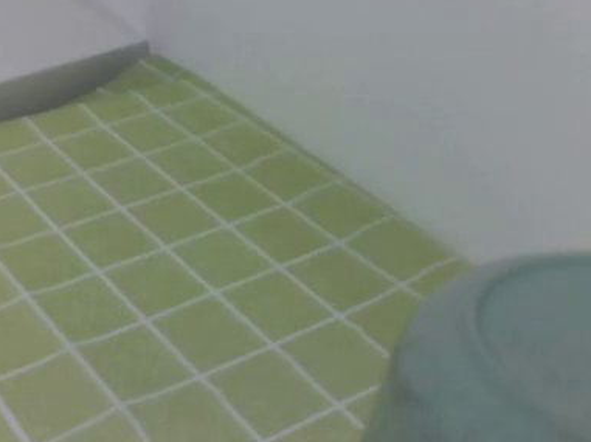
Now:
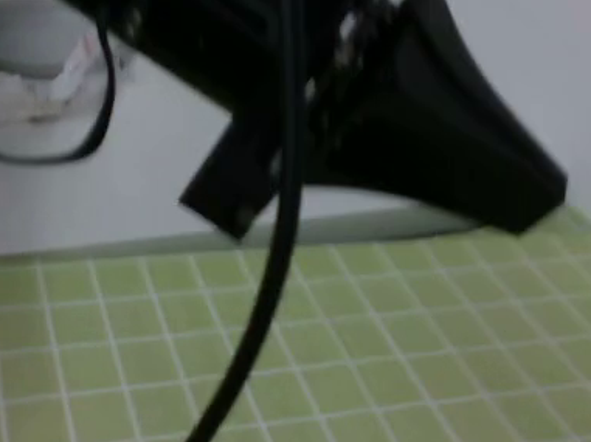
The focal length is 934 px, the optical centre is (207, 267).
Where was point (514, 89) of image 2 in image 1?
out of view
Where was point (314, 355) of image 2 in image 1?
out of view
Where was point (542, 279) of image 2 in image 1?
[122, 141]
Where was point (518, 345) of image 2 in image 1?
[90, 220]
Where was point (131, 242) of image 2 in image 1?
out of view
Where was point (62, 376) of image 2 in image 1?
out of view
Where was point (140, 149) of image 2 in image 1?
out of view
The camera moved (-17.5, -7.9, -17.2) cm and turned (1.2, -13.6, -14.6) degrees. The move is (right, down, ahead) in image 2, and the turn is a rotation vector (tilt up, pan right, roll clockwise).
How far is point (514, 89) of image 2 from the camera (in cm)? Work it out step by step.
Same point in image 1: out of view, so can't triangulate
Depth ≈ 96.1 cm
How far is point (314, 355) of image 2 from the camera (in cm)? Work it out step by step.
Same point in image 1: out of view, so can't triangulate
Depth ≈ 71.7 cm
